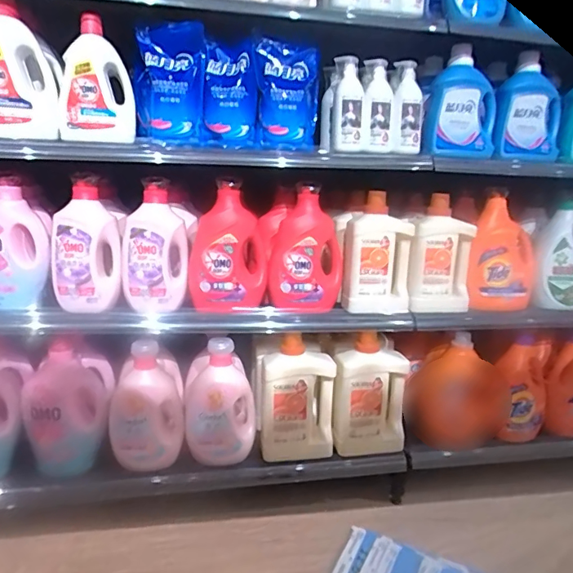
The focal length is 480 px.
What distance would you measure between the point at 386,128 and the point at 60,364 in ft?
3.061

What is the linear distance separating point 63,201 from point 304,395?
751 millimetres

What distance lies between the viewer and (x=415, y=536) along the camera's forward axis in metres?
0.404

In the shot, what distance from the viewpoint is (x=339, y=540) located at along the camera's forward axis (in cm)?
39.0

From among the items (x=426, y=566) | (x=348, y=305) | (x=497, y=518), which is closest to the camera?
(x=426, y=566)

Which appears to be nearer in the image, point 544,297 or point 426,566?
point 426,566

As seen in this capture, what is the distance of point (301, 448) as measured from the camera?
1.231 meters

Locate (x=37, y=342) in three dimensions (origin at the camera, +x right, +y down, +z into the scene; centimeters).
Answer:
(-62.8, 14.1, 119.7)

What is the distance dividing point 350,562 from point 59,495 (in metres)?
0.987

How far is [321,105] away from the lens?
3.972 feet

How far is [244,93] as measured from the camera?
3.504ft

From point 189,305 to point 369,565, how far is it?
2.938ft

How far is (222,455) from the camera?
119.3 cm

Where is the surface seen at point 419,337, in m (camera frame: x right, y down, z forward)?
(0.393, 0.150, 1.401)

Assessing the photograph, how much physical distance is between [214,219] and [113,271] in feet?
0.866

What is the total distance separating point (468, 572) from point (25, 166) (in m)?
1.113

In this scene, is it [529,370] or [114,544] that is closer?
[114,544]

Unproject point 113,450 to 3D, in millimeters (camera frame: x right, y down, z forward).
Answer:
(-423, 401, 1161)

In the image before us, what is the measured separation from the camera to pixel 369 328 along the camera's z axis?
1.240 metres

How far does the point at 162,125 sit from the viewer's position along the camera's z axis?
1.026 m

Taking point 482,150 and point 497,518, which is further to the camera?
point 482,150

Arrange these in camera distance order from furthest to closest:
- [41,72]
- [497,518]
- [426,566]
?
1. [41,72]
2. [497,518]
3. [426,566]

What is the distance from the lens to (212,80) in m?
1.053
